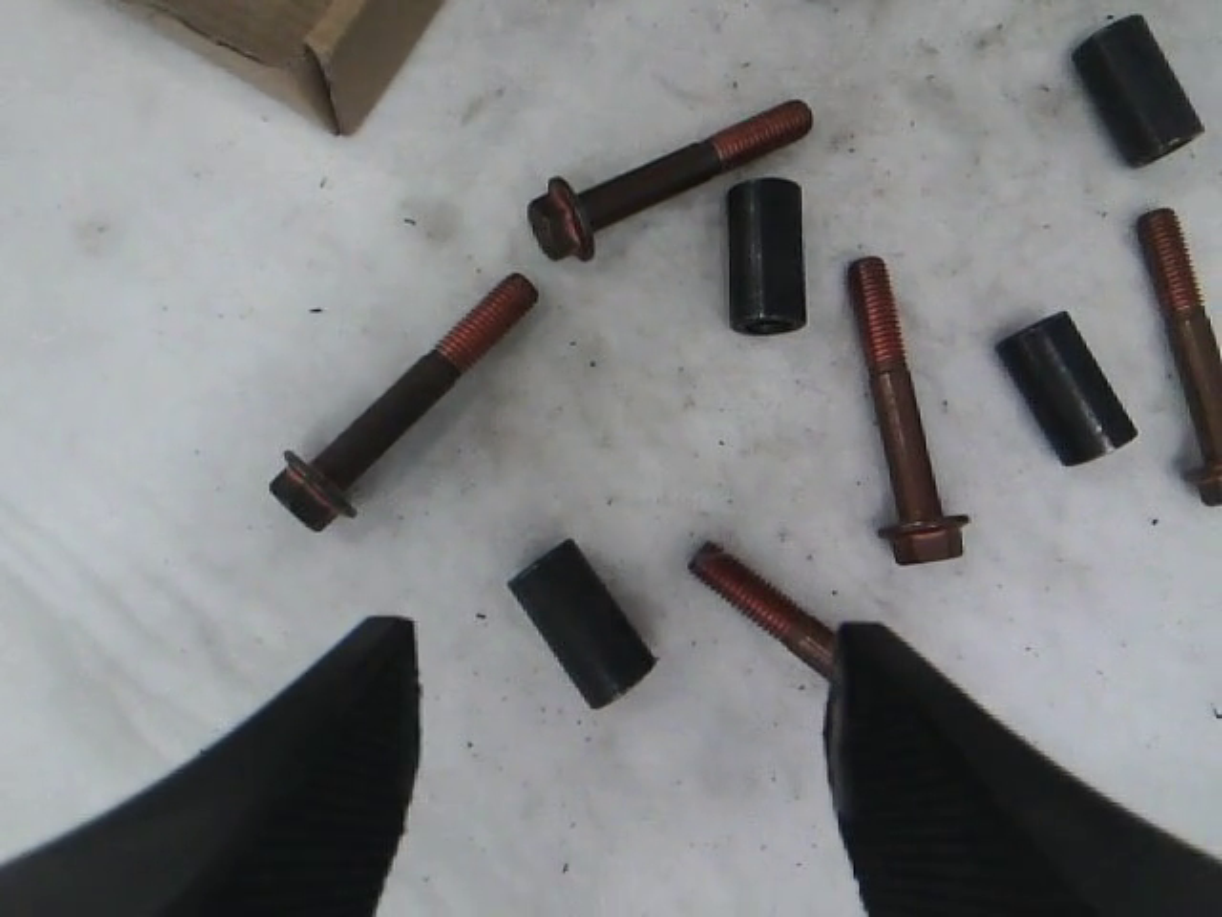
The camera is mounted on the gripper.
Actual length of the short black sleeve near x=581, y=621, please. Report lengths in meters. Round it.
0.03
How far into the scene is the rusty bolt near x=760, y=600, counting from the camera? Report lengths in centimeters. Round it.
21
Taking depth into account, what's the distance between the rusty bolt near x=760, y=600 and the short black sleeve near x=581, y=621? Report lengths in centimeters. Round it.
4
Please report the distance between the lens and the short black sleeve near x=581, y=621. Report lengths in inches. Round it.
8
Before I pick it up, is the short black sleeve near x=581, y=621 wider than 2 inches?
No.
